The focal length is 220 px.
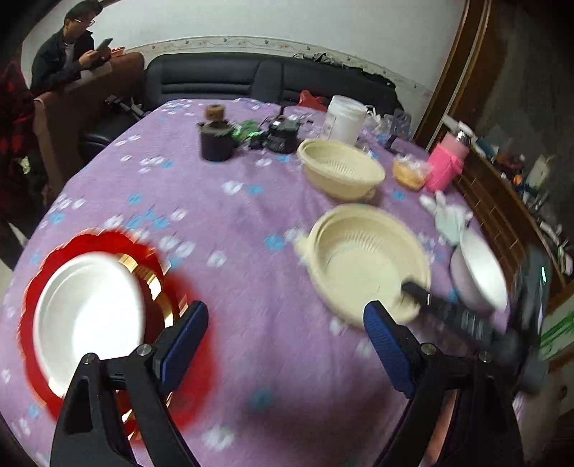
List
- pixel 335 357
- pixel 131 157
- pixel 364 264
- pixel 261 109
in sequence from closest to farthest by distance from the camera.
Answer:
pixel 335 357
pixel 364 264
pixel 131 157
pixel 261 109

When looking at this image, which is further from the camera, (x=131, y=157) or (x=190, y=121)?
(x=190, y=121)

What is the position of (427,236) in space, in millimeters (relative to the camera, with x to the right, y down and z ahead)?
(241, 4, 325)

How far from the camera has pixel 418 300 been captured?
17.7cm

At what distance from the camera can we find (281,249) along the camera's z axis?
0.840 feet

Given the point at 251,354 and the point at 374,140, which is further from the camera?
the point at 374,140

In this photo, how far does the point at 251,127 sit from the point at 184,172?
0.16 meters

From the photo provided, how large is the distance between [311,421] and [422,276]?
189mm

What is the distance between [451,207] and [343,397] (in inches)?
16.39

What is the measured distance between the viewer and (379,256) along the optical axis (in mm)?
256

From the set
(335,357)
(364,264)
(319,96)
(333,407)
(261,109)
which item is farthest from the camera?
(319,96)

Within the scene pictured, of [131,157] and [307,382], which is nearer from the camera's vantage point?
[307,382]

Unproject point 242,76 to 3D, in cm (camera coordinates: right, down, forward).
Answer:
(-27.0, -96.9, 109.7)

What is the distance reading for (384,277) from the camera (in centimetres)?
23.9

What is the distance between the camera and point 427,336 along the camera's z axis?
0.21m

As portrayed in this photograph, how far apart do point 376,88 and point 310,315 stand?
1550 millimetres

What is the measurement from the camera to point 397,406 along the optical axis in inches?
6.00

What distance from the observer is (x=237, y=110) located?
1.656 feet

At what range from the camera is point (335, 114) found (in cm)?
40.6

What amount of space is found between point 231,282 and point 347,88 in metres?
1.46

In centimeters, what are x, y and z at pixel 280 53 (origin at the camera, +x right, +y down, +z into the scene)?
(-4.1, -125.5, 115.8)

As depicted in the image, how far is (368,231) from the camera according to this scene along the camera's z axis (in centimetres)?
26.1

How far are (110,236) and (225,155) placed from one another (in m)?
0.23
